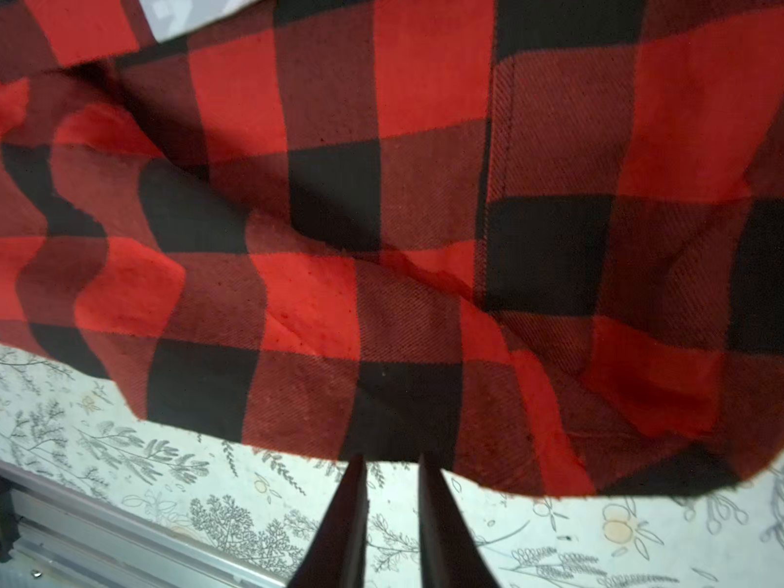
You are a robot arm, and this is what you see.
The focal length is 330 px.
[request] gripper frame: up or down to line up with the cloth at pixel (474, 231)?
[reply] up
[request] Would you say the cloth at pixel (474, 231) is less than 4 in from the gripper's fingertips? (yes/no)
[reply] yes
